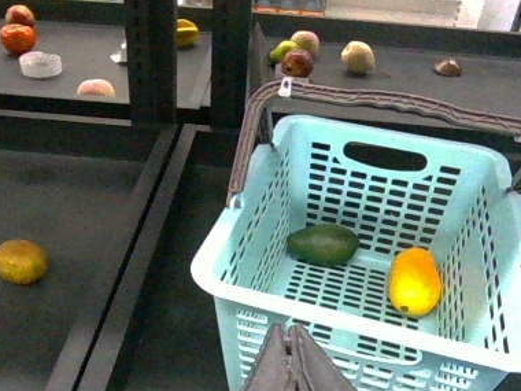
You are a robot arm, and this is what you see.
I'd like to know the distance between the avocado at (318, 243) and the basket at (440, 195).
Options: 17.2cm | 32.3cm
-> 17.2cm
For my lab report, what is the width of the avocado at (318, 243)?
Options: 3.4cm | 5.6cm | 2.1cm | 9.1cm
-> 5.6cm
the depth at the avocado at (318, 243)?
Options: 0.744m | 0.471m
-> 0.744m
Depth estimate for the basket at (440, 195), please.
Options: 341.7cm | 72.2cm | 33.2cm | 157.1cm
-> 72.2cm
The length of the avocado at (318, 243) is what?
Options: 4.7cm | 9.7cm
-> 9.7cm
